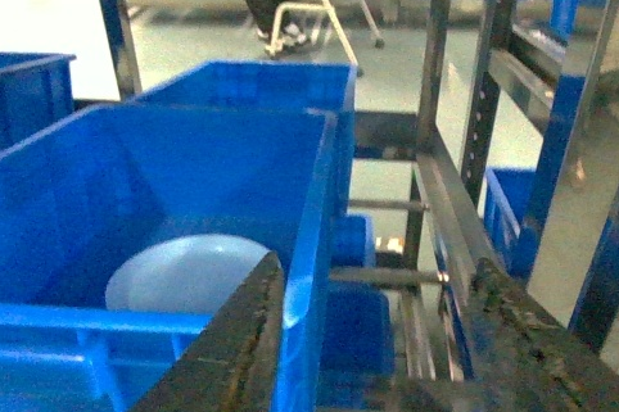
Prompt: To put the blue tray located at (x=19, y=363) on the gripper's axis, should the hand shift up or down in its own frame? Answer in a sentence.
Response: In the end effector's frame, pointing straight at the blue tray located at (x=19, y=363) requires the gripper to move down.

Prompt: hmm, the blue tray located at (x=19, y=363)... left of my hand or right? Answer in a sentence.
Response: Measured against the claw, the blue tray located at (x=19, y=363) lies left.

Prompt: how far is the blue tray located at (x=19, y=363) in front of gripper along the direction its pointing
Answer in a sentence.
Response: Along the gripper's pointing direction, the blue tray located at (x=19, y=363) lies ahead of the fingertips by 4 in.

